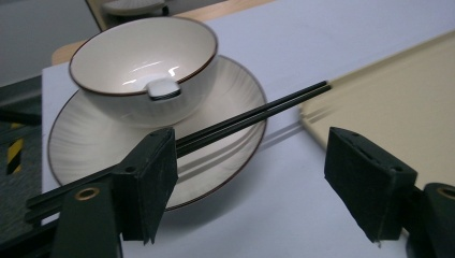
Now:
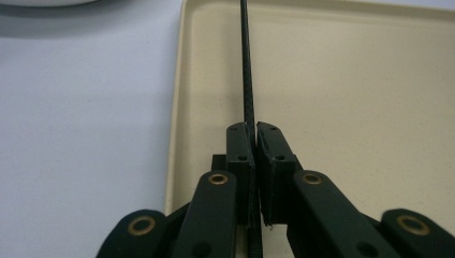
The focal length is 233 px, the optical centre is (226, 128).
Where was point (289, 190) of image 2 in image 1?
on the gripper
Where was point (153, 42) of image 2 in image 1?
[307, 164]
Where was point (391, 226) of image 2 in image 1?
on the gripper
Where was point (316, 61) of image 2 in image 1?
[421, 123]
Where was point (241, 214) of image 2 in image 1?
on the gripper
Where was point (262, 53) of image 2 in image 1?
[384, 134]
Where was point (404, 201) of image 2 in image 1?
out of view
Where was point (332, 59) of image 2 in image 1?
[427, 114]
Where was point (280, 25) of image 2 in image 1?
[367, 98]
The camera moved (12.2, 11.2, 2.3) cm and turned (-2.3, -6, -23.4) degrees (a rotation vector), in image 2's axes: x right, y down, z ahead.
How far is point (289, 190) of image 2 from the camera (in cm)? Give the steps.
In image 1: it moves with the camera, so can't triangulate
Estimated depth ≈ 7.3 cm
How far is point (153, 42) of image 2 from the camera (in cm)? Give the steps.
In image 1: (307, 164)
Lens distortion: small
Without the rotation = (307, 164) rotated by (2.3, 6, 23.4) degrees = (314, 191)
Disparity in x = 314 - 153 = 161 px
Pixels from centre = 314 - 226 = 88 px
Depth = (focal length * move right - pixels from centre * move ahead) / disparity = (233 * 12.2 - 88 * 2.3) / 161 = (2842.6 - 202.4) / 161 = 2640.2 / 161 = 16.4 cm
